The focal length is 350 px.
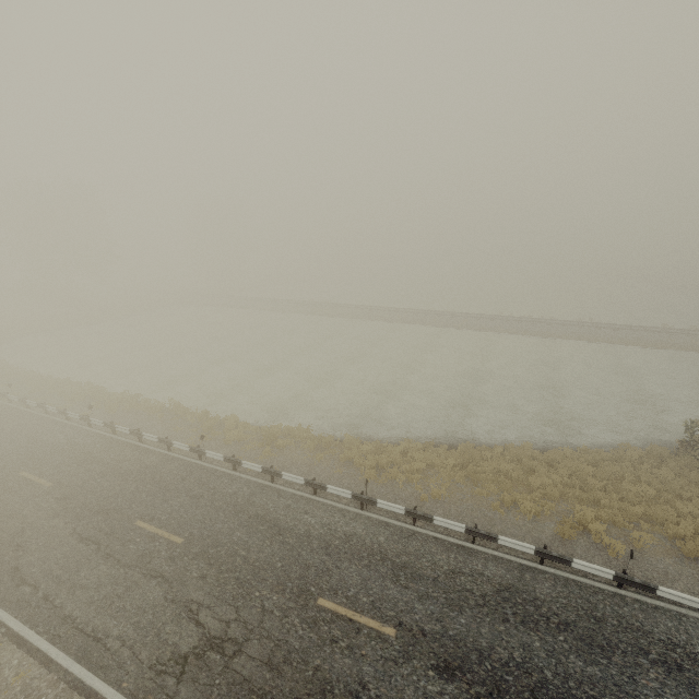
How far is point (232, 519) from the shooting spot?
41.6ft

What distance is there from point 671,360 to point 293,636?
34.6 m

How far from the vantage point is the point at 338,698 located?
7.77m

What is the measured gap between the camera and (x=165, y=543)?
11.7 meters

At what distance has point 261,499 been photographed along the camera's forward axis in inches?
538

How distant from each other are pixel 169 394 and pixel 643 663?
2580 cm

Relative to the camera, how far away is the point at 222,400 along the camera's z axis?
930 inches

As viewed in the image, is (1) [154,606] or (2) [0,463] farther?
(2) [0,463]

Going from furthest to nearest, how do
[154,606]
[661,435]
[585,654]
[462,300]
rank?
1. [462,300]
2. [661,435]
3. [154,606]
4. [585,654]

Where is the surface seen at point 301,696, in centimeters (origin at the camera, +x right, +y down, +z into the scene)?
(-106, 776, 782)

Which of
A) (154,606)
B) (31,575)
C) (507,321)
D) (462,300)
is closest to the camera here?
(154,606)

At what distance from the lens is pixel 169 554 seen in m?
11.3

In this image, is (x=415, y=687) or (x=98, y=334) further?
(x=98, y=334)

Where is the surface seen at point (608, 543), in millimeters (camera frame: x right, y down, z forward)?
(8367, 6253, 11273)

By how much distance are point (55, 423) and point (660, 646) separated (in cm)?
2679

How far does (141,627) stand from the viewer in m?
9.27

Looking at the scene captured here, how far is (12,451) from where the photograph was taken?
666 inches

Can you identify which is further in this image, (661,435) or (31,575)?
(661,435)

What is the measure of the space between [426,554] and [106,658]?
352 inches

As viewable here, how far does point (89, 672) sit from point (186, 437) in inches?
421
